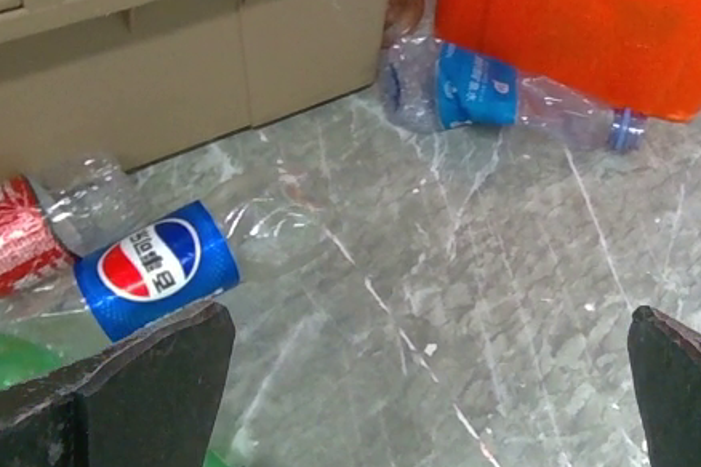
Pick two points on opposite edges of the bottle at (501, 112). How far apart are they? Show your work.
Physical size ≈ 17.7 cm
Edge pixels: (382, 70), (602, 148)
Size in pixels = √((602 − 382)² + (148 − 70)²) = 233 px
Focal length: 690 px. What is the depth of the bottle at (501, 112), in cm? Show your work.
Distance from the camera = focal length × physical size / size in pixels = 690 × 17.7 / 233 = 52.4 cm
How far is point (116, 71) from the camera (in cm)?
38.2
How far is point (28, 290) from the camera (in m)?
0.370
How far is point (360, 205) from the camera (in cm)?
47.7
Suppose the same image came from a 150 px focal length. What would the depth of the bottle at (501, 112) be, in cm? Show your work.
Distance from the camera = focal length × physical size / size in pixels = 150 × 17.7 / 233 = 11.4 cm
